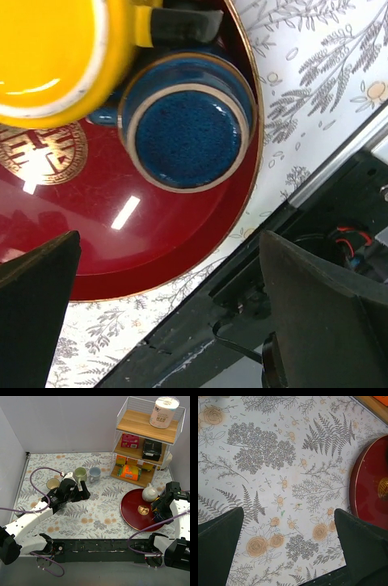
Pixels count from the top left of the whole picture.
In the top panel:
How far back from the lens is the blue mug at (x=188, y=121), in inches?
5.0
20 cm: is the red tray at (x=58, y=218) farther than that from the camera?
Yes.
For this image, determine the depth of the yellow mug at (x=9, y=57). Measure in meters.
0.104
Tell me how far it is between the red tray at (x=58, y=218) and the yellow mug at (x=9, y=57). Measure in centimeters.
17.3
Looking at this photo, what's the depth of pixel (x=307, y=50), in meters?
0.192
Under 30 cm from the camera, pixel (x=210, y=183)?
Yes.
